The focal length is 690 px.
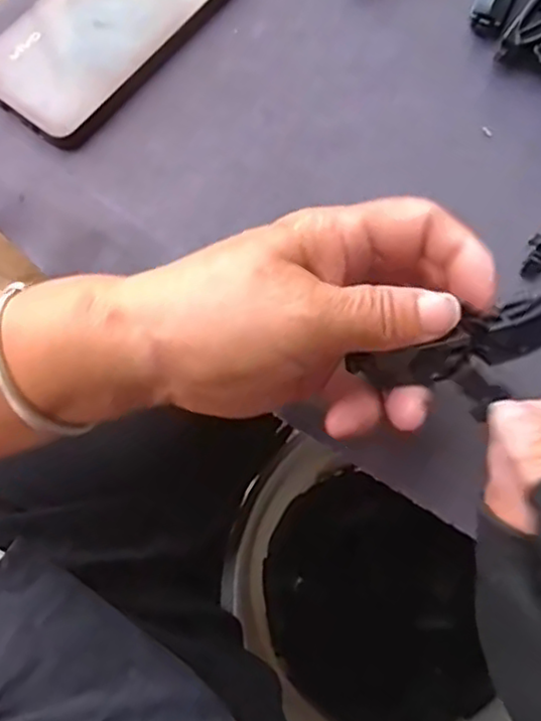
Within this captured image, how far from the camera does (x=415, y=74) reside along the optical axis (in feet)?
1.158

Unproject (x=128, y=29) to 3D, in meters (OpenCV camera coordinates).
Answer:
(-0.075, -0.175, 0.348)

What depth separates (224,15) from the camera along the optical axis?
1.184ft

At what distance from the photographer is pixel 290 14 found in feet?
1.194

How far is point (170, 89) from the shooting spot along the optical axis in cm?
34.9

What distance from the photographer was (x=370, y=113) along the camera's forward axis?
347 millimetres

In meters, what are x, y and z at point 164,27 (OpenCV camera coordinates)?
(-0.056, -0.178, 0.353)

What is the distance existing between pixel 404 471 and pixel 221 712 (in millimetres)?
117

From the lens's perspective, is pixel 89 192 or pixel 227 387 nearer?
pixel 227 387

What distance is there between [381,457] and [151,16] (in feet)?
0.836

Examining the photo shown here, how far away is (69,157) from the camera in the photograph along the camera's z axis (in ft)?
1.119

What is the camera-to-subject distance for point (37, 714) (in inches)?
8.77

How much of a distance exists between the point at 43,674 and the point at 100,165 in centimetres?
22.6

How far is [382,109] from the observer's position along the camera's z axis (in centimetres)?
34.7

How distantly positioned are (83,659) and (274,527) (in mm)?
514

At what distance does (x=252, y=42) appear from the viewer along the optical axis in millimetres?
358

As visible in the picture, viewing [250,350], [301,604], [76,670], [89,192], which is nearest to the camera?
[250,350]

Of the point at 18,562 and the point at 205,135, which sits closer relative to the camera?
the point at 18,562

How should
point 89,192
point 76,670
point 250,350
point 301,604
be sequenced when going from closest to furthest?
point 250,350
point 76,670
point 89,192
point 301,604

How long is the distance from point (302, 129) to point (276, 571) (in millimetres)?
517

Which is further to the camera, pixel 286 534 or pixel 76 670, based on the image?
pixel 286 534

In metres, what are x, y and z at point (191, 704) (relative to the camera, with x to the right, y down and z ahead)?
(-0.030, 0.126, 0.268)

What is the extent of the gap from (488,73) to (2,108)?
0.254 m
